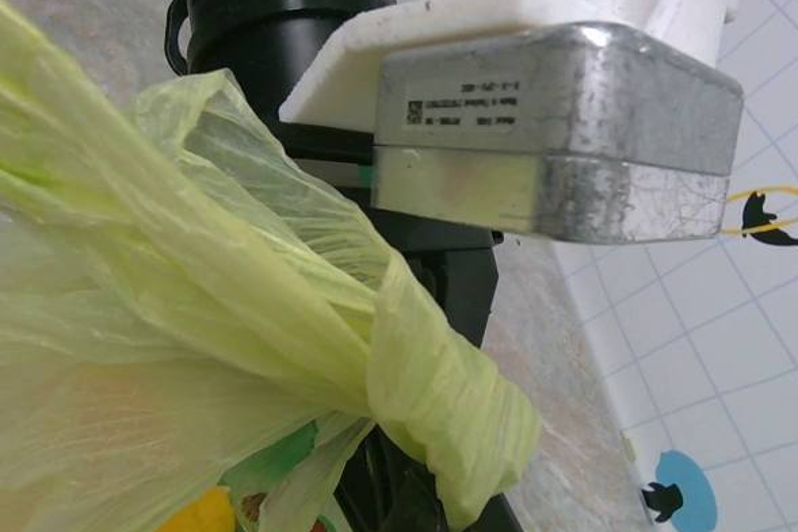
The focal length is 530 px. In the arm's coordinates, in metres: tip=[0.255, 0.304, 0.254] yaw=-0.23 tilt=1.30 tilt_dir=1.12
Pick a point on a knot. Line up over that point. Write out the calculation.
Knot: pixel (441, 405)
Spot straight below the gripper: (450, 470)
Offset right in the image ≈ -0.017 m
Offset up in the image ≈ -0.002 m
Image right, in the arm's axes = (cos(yaw), sin(yaw)) = (cos(-0.23), sin(-0.23)) = (0.974, -0.228)
Image up, in the arm's axes = (-sin(yaw), cos(yaw)) = (0.228, 0.974)
Move = offset right × image right + offset up × image up = -0.017 × (0.974, -0.228) + (-0.002) × (0.228, 0.974) = (-0.017, 0.002) m
Goal = tip + move = (0.255, 0.304) + (-0.017, 0.002) = (0.238, 0.306) m
Distance to move = √((-0.017)² + 0.002²) = 0.017 m
Lined up to begin with (within 0.02 m)? 0.017 < 0.02, so yes
